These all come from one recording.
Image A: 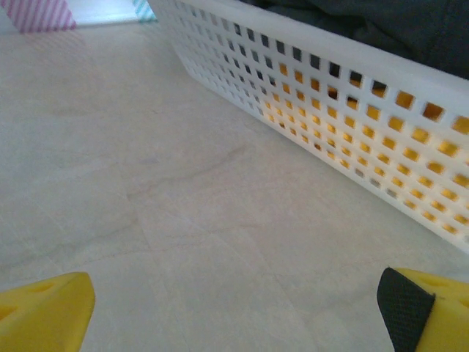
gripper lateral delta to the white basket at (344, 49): 46 mm to the right
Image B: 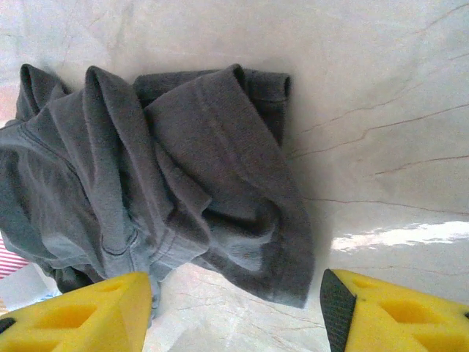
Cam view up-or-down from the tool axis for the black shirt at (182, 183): up
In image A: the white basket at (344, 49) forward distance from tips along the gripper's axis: 63 mm
